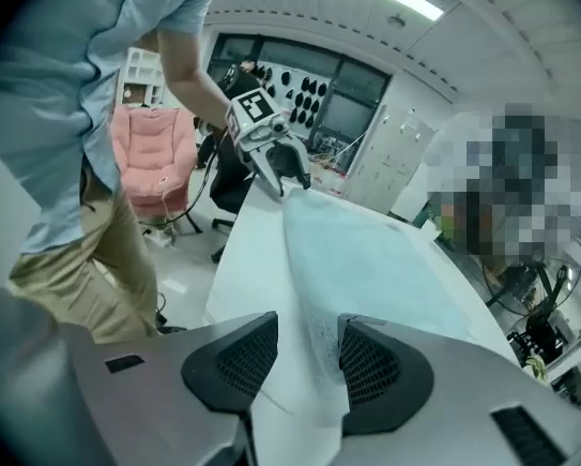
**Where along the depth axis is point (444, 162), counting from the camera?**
Around 205 cm

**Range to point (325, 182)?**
Around 267 cm

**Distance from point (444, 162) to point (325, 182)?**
Around 230 cm

